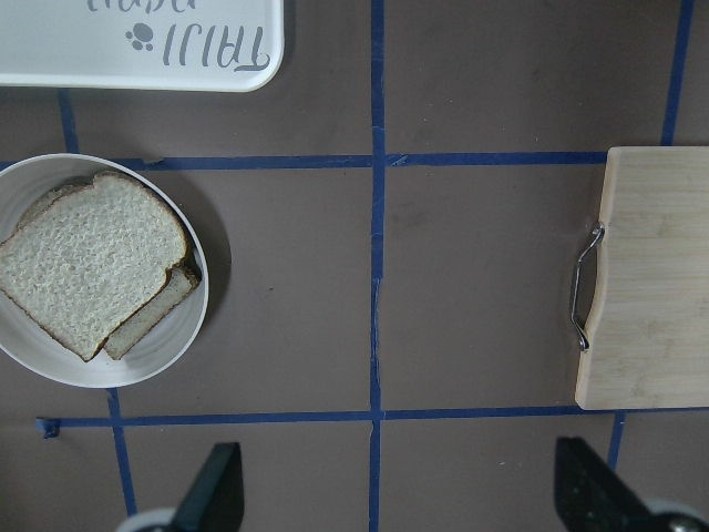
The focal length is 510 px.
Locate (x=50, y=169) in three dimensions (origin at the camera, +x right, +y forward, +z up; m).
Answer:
(-0.241, 0.395, 0.073)

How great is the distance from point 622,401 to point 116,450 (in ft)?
1.578

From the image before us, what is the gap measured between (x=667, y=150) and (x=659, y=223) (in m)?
0.060

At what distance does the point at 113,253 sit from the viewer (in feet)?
1.314

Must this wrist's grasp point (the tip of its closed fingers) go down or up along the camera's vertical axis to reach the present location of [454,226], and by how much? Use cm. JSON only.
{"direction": "up", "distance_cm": 9.1}

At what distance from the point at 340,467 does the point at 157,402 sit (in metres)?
0.186

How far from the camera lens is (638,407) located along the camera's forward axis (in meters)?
0.476

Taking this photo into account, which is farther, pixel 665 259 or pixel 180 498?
pixel 180 498

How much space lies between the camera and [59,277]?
0.397m

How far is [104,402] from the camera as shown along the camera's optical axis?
47.9 centimetres

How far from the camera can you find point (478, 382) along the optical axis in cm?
48.1

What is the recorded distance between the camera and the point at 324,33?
1.277 feet

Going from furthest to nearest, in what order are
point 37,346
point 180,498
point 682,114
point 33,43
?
point 180,498 → point 37,346 → point 682,114 → point 33,43

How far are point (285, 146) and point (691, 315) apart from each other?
381mm

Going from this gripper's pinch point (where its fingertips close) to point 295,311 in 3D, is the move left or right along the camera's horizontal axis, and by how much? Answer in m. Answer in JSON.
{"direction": "left", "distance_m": 0.069}

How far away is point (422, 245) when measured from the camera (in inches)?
17.34

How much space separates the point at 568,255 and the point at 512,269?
50 mm

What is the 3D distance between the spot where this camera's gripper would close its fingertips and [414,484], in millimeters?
392

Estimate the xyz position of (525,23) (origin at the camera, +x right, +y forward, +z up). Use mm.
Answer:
(126, 391, 183)

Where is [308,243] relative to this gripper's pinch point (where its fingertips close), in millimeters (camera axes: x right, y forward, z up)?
(-56, 278, 77)

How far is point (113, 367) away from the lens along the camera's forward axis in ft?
1.485

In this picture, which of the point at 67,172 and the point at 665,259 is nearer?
the point at 67,172

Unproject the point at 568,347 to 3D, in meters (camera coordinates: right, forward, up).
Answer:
(0.192, 0.472, -0.078)

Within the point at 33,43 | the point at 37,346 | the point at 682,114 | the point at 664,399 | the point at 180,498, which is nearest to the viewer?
the point at 33,43

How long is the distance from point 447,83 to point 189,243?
0.243 meters

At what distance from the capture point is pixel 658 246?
0.430m

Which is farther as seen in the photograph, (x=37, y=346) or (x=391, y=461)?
(x=391, y=461)
